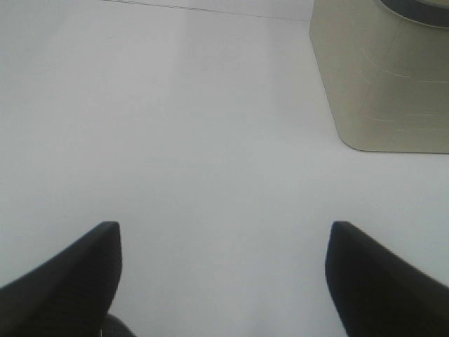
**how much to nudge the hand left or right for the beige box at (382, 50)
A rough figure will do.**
17 cm to the right

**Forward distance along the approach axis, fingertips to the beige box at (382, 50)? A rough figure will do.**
27 cm

